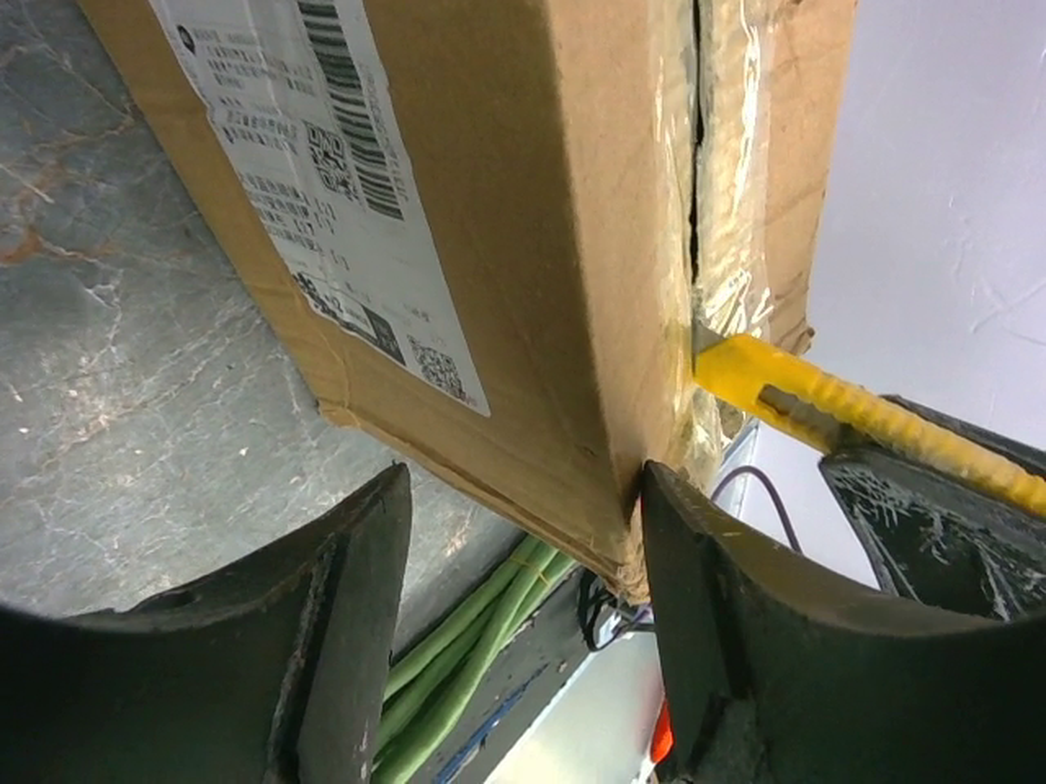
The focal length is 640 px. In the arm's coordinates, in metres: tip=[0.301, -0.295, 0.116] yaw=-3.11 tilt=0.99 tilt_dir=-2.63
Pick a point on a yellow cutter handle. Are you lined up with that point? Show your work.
Yellow cutter handle: at (736, 368)
Where the gripper would land if it went straight down: (523, 477)
Error right in the picture ≈ 0.048 m
Error up in the picture ≈ 0.018 m
Picture right, in the arm's axes = (cos(yaw), sin(yaw)) = (cos(-3.11), sin(-3.11)) = (-1.000, -0.032)
Picture up, in the arm's axes = (-sin(yaw), cos(yaw)) = (0.032, -1.000)
Move = error right × picture right + error up × picture up = 0.048 × (-1.000, -0.032) + 0.018 × (0.032, -1.000) = (-0.047, -0.020) m
Target = tip + move = (0.301, -0.295) + (-0.047, -0.020) = (0.254, -0.315) m
Distance to move = √((-0.047)² + (-0.020)²) = 0.051 m
Lined up (within 0.02 m)? 0.051 ≥ 0.02, so no
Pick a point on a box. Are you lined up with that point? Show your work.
Box: at (442, 187)
Where the gripper would land if it went straight down: (523, 477)
Error right in the picture ≈ -0.024 m
Error up in the picture ≈ 0.068 m
Picture right, in the arm's axes = (cos(yaw), sin(yaw)) = (cos(-3.11), sin(-3.11)) = (-1.000, -0.032)
Picture up, in the arm's axes = (-sin(yaw), cos(yaw)) = (0.032, -1.000)
Move = error right × picture right + error up × picture up = -0.024 × (-1.000, -0.032) + 0.068 × (0.032, -1.000) = (0.026, -0.067) m
Target = tip + move = (0.301, -0.295) + (0.026, -0.067) = (0.327, -0.362) m
Distance to move = √(0.026² + (-0.067)²) = 0.072 m
Lined up (within 0.02 m)? 0.072 ≥ 0.02, so no
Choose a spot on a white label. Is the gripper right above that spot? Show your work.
White label: at (285, 72)
Where the gripper would land if it went straight down: (523, 477)
Error right in the picture ≈ -0.027 m
Error up in the picture ≈ 0.085 m
Picture right, in the arm's axes = (cos(yaw), sin(yaw)) = (cos(-3.11), sin(-3.11)) = (-1.000, -0.032)
Picture up, in the arm's axes = (-sin(yaw), cos(yaw)) = (0.032, -1.000)
Move = error right × picture right + error up × picture up = -0.027 × (-1.000, -0.032) + 0.085 × (0.032, -1.000) = (0.030, -0.084) m
Target = tip + move = (0.301, -0.295) + (0.030, -0.084) = (0.331, -0.379) m
Distance to move = √(0.030² + (-0.084)²) = 0.089 m
Lined up (within 0.02 m)? 0.089 ≥ 0.02, so no
